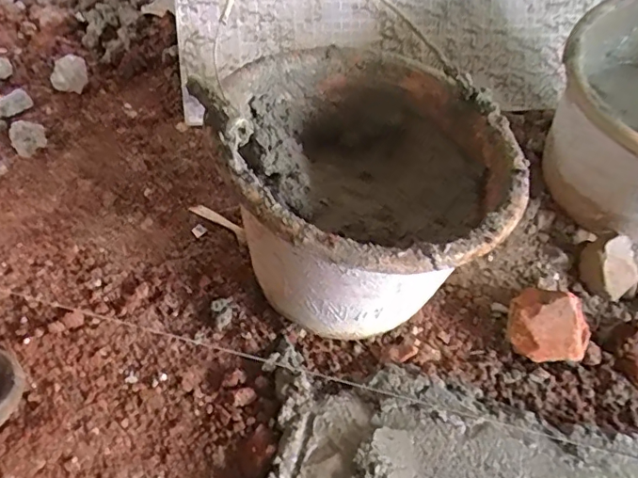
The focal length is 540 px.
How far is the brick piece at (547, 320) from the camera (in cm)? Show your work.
Endpoints: (506, 327), (589, 327)
Actual size ~ 8.7 cm
Size in the image = 589 - 506 = 83 px
Distance = focal length * actual size / size in the image = 540 * 8.7 / 83 = 56.6 cm
